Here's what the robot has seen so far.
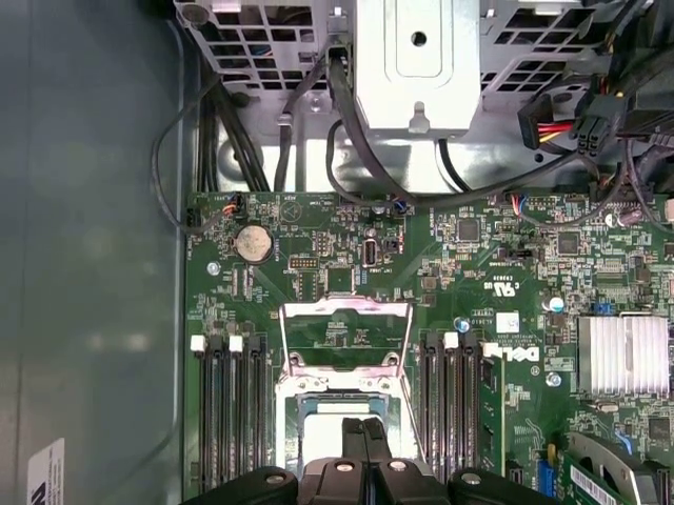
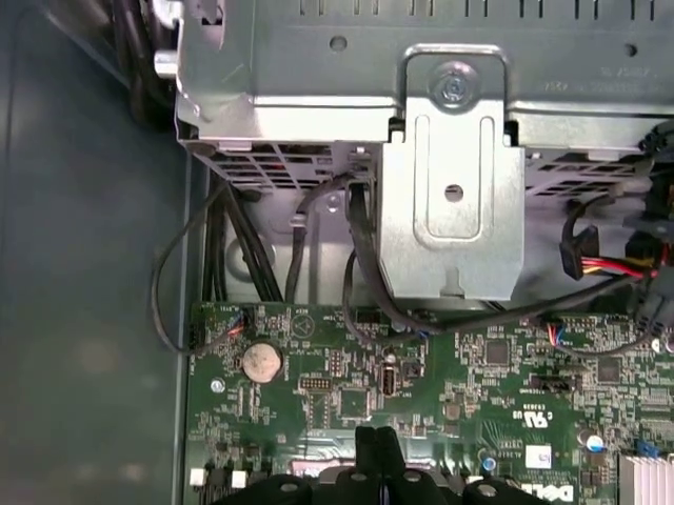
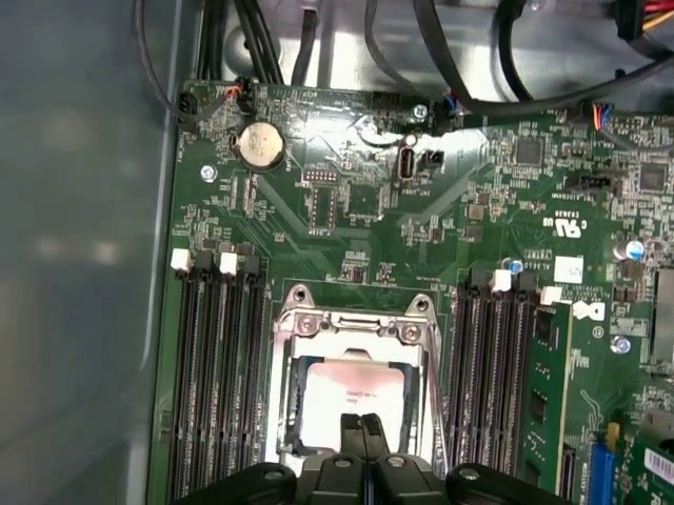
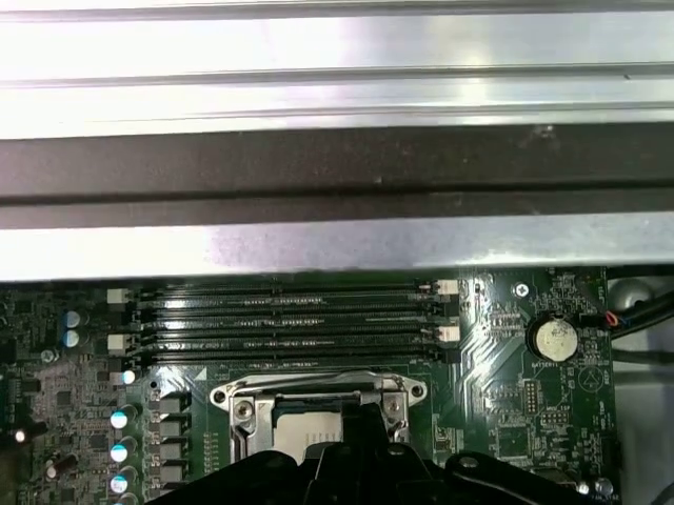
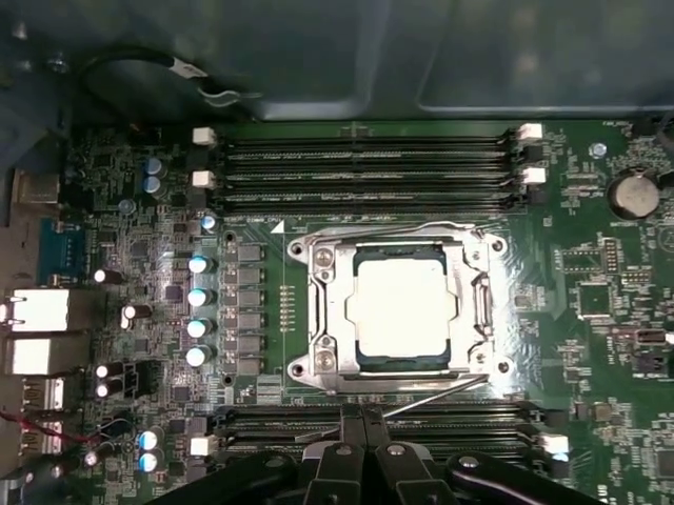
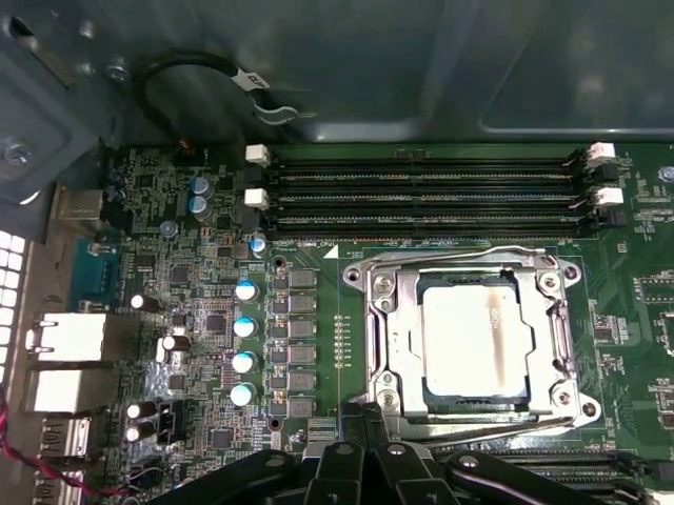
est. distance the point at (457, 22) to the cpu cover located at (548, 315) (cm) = 11.7
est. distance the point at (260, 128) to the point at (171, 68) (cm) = 4.7
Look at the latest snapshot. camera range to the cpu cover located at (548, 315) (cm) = 17.1
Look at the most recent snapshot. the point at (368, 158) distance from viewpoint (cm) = 19.2
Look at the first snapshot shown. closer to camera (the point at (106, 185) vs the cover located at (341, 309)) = point at (106, 185)
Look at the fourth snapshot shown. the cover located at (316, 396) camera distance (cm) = 19.1
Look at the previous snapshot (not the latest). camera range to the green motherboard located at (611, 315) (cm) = 19.4
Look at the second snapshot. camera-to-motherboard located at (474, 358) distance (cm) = 21.8
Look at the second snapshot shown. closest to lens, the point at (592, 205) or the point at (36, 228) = point at (36, 228)
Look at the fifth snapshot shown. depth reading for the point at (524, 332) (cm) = 19.2
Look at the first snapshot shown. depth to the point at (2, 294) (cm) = 11.1
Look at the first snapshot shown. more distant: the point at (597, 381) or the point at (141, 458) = point at (597, 381)
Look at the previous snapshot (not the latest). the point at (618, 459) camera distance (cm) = 18.7
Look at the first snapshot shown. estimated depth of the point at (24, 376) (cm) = 11.9
